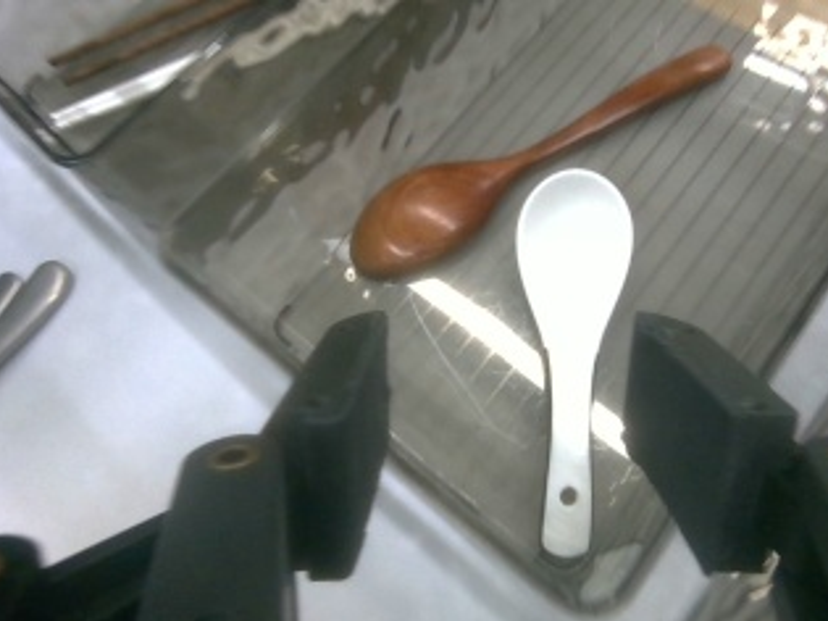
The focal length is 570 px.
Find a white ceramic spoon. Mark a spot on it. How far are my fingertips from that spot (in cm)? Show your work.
Where the fingertips would meet: at (502, 349), depth ≈ 11.2 cm
White ceramic spoon: at (566, 327), depth ≈ 20.6 cm
Forward = object depth - fingertip depth = 20.6 - 11.2 = 9.4 cm
Right of the fingertips ≈ 3.1 cm
Down from the fingertips ≈ -0.2 cm
Total distance = √(forward² + right² + down²) = √(9.4² + 3.1² + (-0.2)²) = 9.9 cm
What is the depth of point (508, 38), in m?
0.268
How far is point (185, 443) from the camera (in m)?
0.222
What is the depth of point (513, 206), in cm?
23.9
